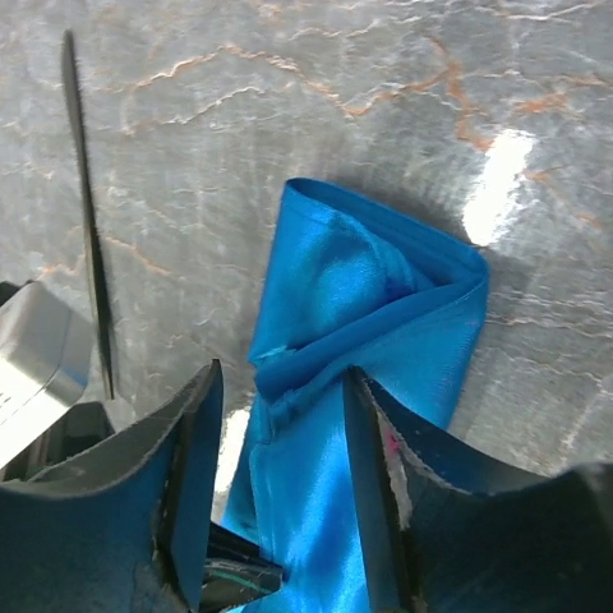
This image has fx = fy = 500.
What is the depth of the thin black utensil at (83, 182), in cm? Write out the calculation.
Physical size ≈ 21.3 cm
Edges: (63, 38), (113, 398)
Size in the image = √((113 - 63)² + (398 - 38)²) = 363 px
Distance from the camera = focal length × physical size / size in the image = 500 × 21.3 / 363 = 29.3 cm
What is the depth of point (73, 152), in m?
0.294
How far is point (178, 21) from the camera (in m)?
0.217
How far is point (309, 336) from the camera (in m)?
0.182
